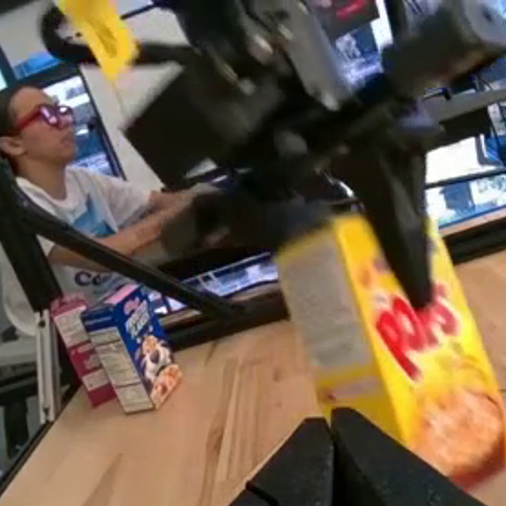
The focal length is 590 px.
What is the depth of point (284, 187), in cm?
28.3
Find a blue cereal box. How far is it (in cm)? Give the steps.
Pixel: (123, 327)
Edges: (108, 297), (160, 403)
Apparent span = √((160 - 108)² + (403 - 297)²) = 118 px
Physical span ≈ 12.9 cm
Distance = focal length · physical span / apparent span = 590 · 12.9 / 118 = 64.5 cm
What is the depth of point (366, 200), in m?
0.252
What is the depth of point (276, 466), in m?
0.079
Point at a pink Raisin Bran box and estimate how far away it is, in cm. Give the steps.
Pixel: (70, 307)
Edges: (64, 299), (100, 405)
Apparent span = √((100 - 64)² + (405 - 299)²) = 112 px
Physical span ≈ 13.2 cm
Distance = focal length · physical span / apparent span = 590 · 13.2 / 112 = 69.5 cm
